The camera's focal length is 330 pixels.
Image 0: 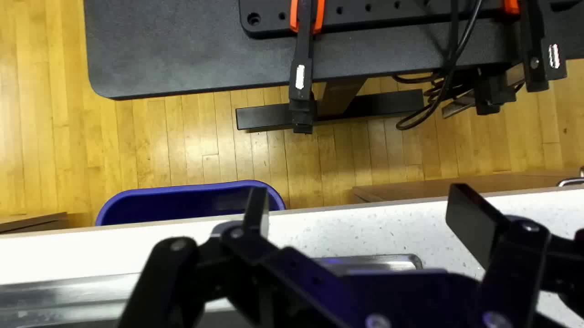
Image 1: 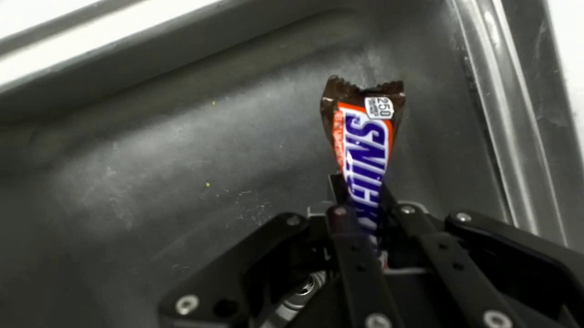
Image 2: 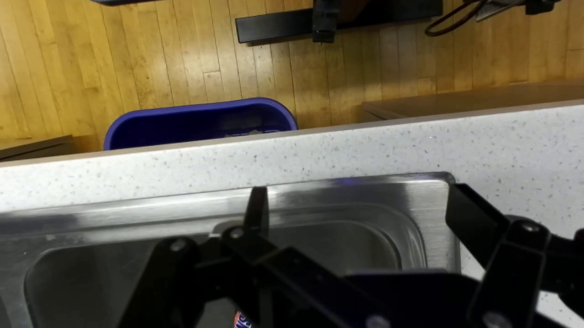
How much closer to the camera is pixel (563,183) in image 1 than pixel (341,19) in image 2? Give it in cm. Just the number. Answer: 67.2
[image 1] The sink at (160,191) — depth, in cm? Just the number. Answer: 33.2
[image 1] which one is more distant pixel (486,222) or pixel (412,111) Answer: pixel (412,111)
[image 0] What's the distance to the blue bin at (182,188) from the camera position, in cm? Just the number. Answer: 66.4
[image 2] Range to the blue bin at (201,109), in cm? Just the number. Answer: 63.5
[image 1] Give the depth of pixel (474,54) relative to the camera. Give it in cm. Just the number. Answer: 20.3
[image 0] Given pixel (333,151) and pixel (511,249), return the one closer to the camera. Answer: pixel (511,249)
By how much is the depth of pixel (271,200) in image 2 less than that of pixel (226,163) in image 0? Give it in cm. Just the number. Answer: 88.1
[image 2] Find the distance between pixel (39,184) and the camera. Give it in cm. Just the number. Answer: 28.9
